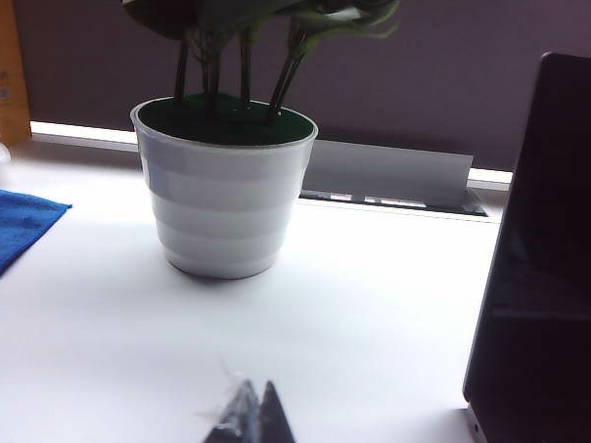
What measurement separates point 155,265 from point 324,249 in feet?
0.56

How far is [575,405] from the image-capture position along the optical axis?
294mm

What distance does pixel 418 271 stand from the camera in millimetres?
456

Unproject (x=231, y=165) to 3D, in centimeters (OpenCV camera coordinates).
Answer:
(-4.9, -4.2, 33.7)

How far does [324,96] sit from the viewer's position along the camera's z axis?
660mm

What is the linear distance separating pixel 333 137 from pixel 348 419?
1.571ft

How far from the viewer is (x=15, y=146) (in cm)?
65.1

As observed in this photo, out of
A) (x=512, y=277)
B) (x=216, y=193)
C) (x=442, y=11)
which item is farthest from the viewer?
(x=442, y=11)

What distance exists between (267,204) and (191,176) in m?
0.07

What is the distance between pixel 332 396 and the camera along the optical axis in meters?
0.30

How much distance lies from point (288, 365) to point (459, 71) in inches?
20.20

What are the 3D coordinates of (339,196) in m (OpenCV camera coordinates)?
(0.060, -0.035, 0.612)

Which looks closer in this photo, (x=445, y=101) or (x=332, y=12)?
(x=332, y=12)

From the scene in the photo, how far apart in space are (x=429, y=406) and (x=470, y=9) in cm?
53.3

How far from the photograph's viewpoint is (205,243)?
0.38m

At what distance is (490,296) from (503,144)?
0.49 metres

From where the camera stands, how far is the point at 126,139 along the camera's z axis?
69.5cm

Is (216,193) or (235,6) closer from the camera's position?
(235,6)

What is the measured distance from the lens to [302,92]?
25.92 inches

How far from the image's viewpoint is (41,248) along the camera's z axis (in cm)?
42.3

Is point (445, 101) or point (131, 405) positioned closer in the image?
point (131, 405)

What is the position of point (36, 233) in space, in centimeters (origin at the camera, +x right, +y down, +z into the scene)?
(-25.4, 1.2, 44.2)

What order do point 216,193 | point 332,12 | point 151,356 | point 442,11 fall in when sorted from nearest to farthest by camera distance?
1. point 332,12
2. point 151,356
3. point 216,193
4. point 442,11
